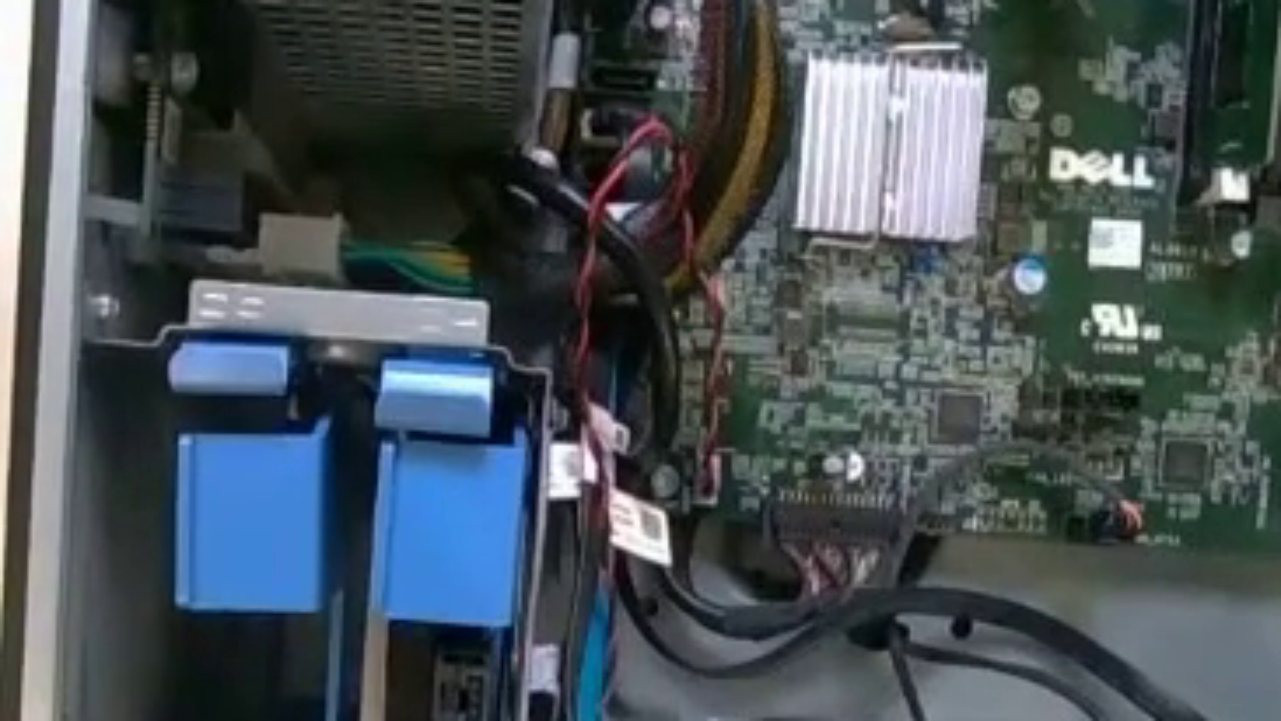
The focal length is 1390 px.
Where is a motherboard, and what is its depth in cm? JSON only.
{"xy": [1279, 250], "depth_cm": 34.2}
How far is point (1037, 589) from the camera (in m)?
0.357
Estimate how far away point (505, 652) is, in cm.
21.0
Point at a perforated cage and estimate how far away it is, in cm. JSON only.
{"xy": [407, 29], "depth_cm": 23.7}
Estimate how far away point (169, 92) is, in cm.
21.8
